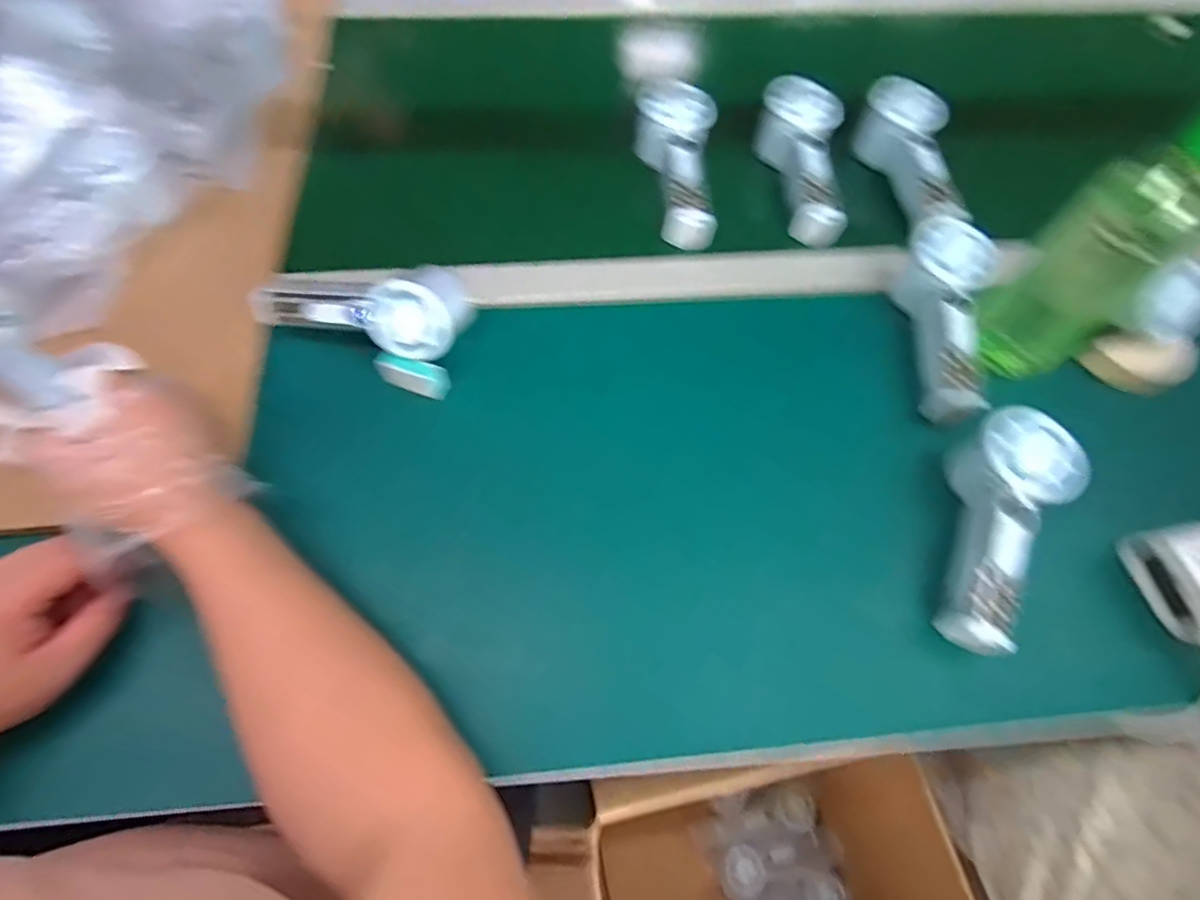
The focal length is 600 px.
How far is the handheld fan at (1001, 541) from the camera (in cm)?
38.6
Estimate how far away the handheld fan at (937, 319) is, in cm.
46.7
